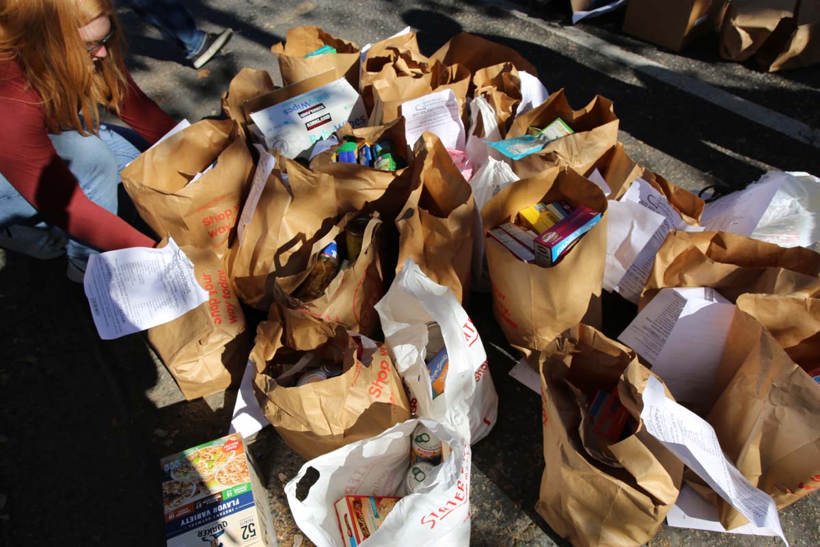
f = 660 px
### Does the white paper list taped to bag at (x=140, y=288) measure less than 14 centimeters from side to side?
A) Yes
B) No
B)

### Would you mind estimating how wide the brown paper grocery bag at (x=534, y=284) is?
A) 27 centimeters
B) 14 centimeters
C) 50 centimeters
A)

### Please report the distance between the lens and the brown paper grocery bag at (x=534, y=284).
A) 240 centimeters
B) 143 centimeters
B)

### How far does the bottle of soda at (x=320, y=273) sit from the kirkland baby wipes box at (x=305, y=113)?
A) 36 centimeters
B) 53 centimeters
B)

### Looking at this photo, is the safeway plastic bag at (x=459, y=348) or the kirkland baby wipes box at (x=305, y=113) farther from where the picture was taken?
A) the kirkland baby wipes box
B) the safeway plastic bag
A)

